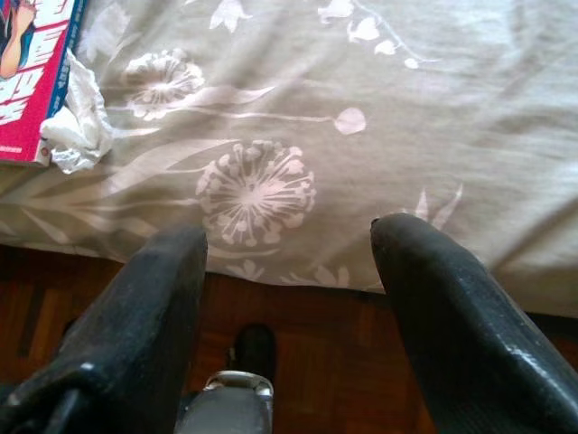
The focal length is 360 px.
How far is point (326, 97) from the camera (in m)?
0.27
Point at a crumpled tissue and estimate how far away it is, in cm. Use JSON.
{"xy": [79, 127], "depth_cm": 26.6}
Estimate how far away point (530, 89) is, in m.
0.26
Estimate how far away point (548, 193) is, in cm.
25.3
